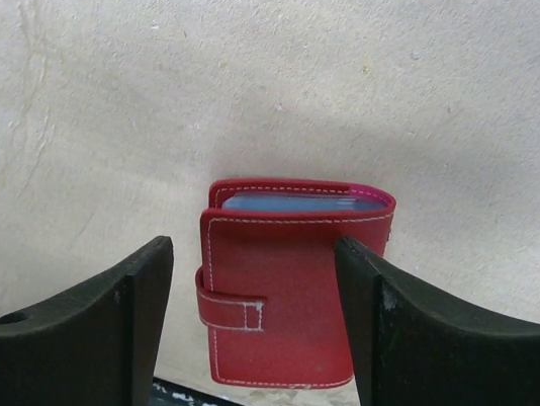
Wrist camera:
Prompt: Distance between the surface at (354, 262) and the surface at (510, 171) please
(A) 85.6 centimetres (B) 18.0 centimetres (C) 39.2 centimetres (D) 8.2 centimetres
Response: D

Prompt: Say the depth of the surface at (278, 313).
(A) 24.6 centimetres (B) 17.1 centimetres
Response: B

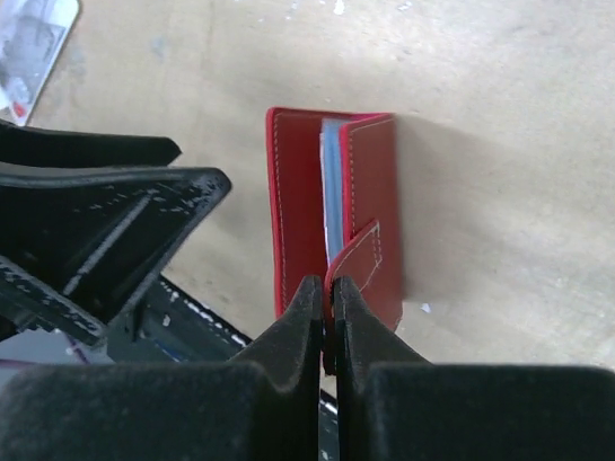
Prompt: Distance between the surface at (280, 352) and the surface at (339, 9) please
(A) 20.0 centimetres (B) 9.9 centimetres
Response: A

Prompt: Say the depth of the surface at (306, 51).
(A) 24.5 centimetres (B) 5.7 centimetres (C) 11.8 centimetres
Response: A

